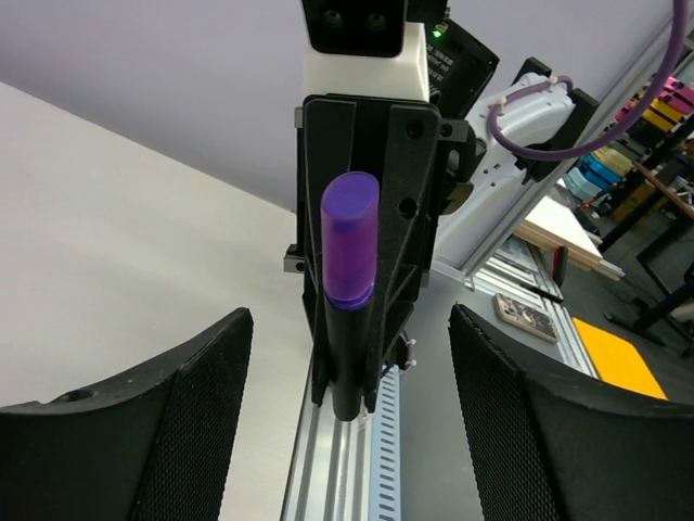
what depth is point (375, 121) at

About 18.6 cm.

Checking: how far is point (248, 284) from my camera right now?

About 60.4 cm.

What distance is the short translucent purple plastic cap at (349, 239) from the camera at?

About 11.2 cm.

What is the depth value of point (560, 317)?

About 96.5 cm.

